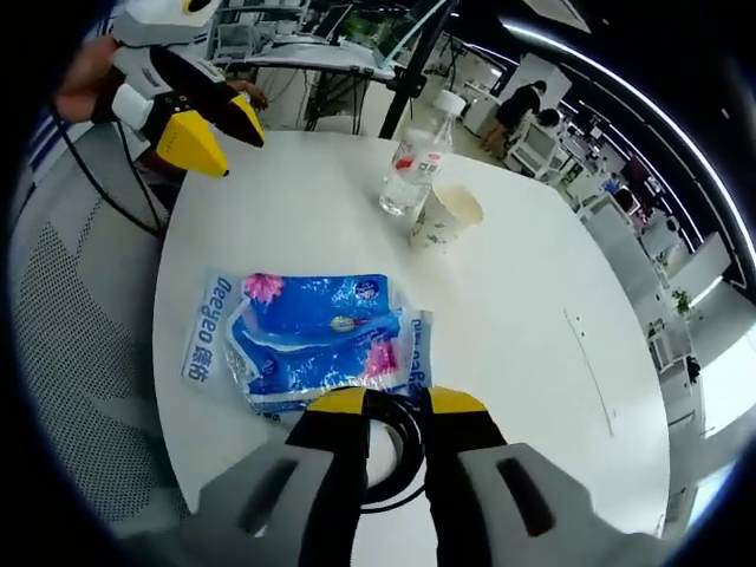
Q1. The paper cup — how wide is it in reality?
a: 4.5 inches
b: 2.1 inches
c: 1.0 inches
A1. b

Q2. The blue packet seen at (292, 312) — depth?
a: 7.5 inches
b: 3.6 inches
A2. a

Q3. Depth to the bottle, please.
a: 5.4 inches
b: 34.5 inches
c: 10.0 inches
d: 18.6 inches
A3. c

